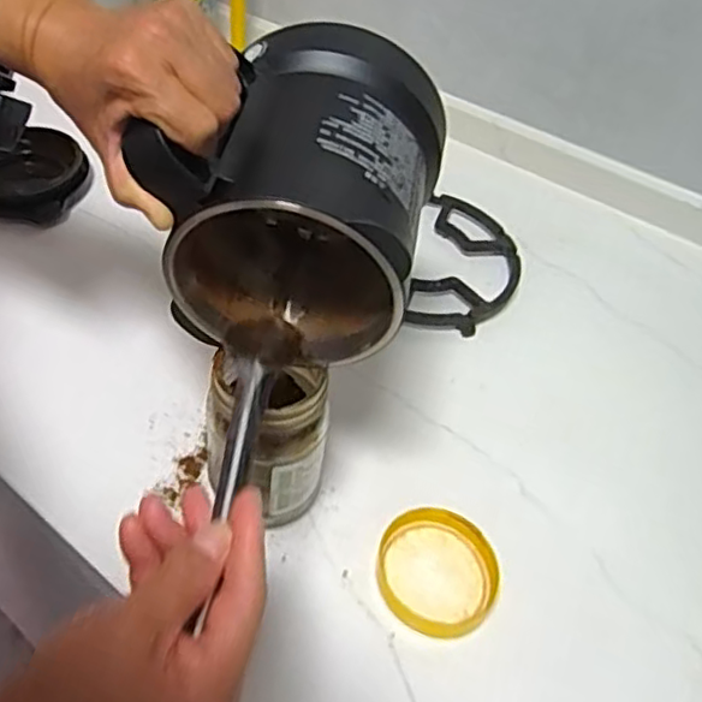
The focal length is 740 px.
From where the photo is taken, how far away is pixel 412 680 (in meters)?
0.46

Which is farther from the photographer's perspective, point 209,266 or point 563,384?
point 563,384

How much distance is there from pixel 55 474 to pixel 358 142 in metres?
0.32

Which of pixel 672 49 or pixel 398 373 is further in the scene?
pixel 672 49

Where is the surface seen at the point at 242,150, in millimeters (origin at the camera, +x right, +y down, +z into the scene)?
(-53, -98, 345)

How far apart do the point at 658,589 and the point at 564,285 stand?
0.27 meters

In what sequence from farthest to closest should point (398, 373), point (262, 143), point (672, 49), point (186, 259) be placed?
point (672, 49), point (398, 373), point (186, 259), point (262, 143)

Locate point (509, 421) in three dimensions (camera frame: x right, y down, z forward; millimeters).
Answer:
(116, 48, 588)

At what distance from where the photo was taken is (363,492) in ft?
1.74

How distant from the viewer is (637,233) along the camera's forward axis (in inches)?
29.48

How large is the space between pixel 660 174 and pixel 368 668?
531 millimetres

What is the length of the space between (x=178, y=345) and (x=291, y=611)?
217 mm

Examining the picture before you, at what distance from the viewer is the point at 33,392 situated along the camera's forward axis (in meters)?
0.55

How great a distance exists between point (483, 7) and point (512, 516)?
0.50 metres

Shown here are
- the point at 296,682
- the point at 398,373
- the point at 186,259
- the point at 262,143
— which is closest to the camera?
the point at 262,143

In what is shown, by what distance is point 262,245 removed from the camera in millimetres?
468

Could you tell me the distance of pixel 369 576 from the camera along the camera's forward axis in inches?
19.33

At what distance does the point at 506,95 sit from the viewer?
2.520 feet

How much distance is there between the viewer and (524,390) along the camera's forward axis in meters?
0.61

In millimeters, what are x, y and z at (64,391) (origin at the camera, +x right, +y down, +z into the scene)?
(-219, 29, 554)

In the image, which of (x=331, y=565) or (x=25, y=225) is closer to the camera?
(x=331, y=565)

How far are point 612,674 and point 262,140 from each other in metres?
0.37

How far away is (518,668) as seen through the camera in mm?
477
